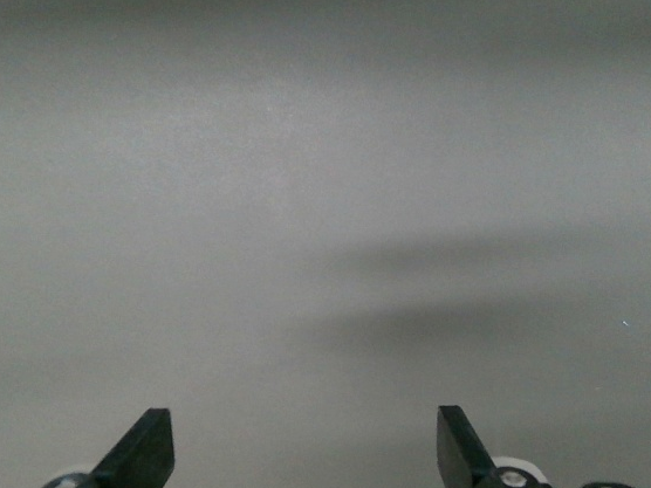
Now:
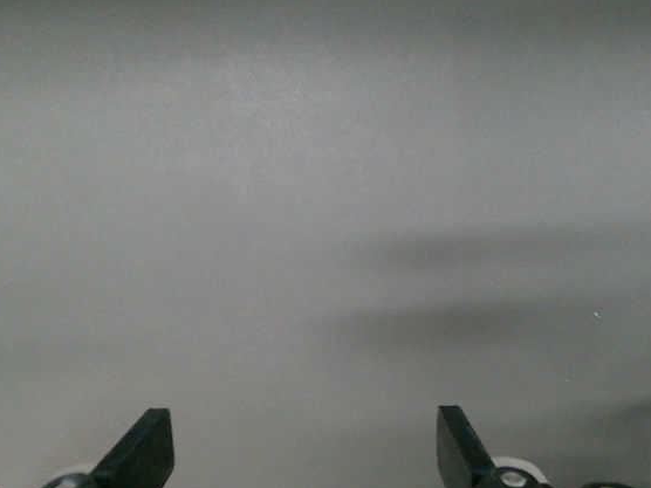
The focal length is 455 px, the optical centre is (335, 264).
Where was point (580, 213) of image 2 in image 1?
[608, 227]
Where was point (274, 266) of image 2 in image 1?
[312, 286]
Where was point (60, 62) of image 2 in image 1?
[93, 88]
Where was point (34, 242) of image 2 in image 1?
[64, 269]
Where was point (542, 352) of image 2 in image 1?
[575, 362]
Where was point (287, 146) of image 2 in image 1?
[324, 168]
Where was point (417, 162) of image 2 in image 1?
[452, 181]
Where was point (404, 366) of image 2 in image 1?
[441, 382]
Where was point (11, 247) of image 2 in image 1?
[39, 275]
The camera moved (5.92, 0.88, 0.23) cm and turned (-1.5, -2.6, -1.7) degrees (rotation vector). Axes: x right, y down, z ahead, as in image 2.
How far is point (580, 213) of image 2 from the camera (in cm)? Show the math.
In image 1: (608, 227)
Lens distortion: small
With the camera's turn undone = (608, 227) rotated by (1.5, 2.6, 1.7) degrees = (639, 222)
Shift in x = 639 - 580 = 59 px
Pixels from centre = 639 - 335 = 304 px
Depth = (focal length * move right - pixels from centre * move ahead) / shift = (455 * 5.92 - 304 * 0.23) / 59 = (2693.6 - 69.92) / 59 = 2623.68 / 59 = 44.5 cm
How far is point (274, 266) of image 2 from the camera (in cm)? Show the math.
In image 1: (312, 286)
Lens distortion: small
With the camera's turn undone = (312, 286) rotated by (1.5, 2.6, 1.7) degrees = (332, 274)
Shift in x = 332 - 274 = 58 px
Pixels from centre = 332 - 335 = -3 px
Depth = (focal length * move right - pixels from centre * move ahead) / shift = (455 * 5.92 - (-3) * 0.23) / 58 = (2693.6 - (-0.69)) / 58 = 2694.29 / 58 = 46.5 cm
